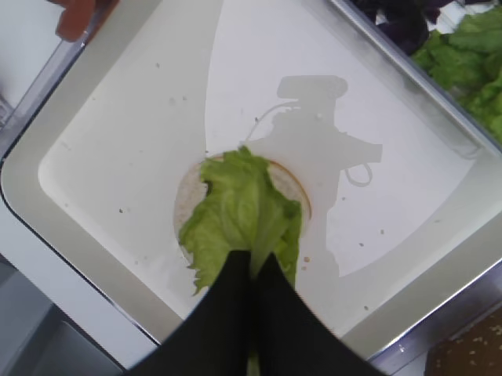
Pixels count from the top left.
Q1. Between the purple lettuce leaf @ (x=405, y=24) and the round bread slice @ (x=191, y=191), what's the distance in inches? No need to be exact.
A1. 6

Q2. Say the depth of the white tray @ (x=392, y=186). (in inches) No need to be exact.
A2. 9

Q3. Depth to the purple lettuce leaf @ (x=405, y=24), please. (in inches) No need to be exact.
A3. 8

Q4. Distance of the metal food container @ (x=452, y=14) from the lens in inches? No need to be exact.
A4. 8

